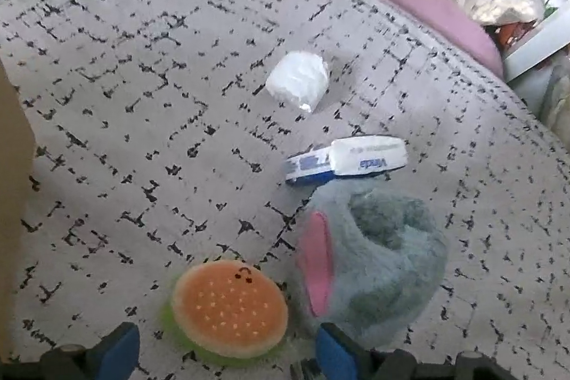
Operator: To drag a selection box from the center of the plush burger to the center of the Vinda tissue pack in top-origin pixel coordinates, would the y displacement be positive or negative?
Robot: Negative
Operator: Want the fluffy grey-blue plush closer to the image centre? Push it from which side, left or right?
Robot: Right
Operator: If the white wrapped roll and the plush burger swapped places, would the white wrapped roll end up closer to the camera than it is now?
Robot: Yes
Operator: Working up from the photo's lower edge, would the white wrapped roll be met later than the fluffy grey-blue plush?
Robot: Yes
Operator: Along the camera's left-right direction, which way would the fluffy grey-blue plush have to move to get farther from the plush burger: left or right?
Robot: Right
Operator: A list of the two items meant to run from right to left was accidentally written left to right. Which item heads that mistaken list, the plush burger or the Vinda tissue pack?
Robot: The plush burger
